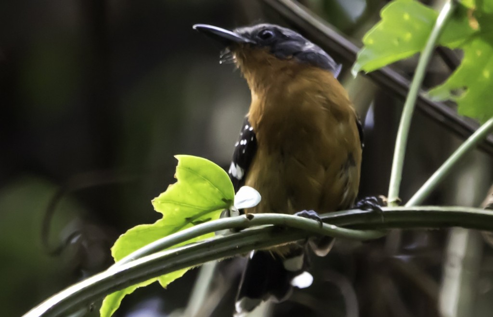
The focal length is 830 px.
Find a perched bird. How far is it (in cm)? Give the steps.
Pixel: (290, 146)
Endpoints: (288, 29), (288, 294)
Size in the image = 294 - 29 = 265 px
Actual size: about 12.3 cm
Depth = focal length * actual size / size in the image = 830 * 12.3 / 265 = 38.5 cm
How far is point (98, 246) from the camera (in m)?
0.496
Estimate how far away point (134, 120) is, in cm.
53.5
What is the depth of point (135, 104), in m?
0.536
